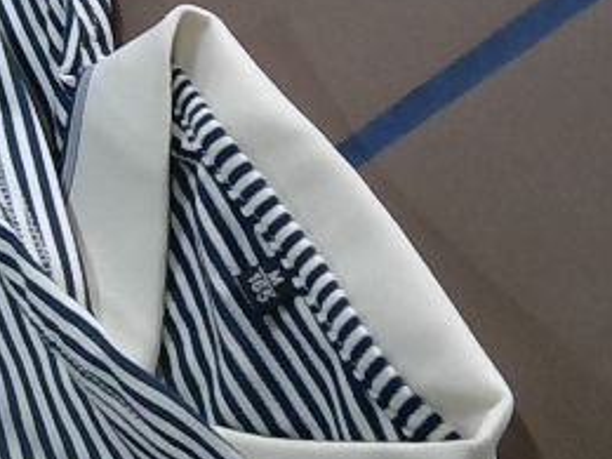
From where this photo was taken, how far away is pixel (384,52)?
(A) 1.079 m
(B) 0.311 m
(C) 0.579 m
B

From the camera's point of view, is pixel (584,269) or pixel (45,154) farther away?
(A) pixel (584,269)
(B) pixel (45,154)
B

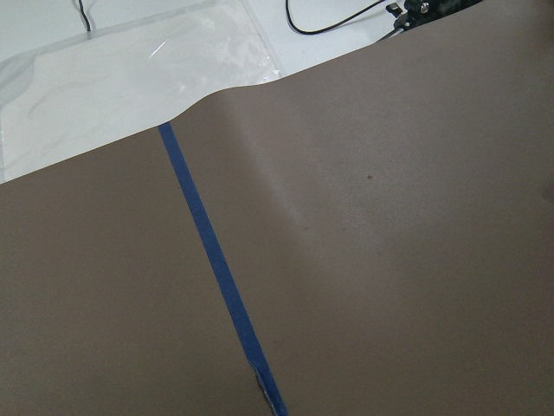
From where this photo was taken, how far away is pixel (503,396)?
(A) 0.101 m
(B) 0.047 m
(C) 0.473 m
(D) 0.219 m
D

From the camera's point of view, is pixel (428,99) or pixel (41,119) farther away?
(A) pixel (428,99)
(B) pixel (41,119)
B

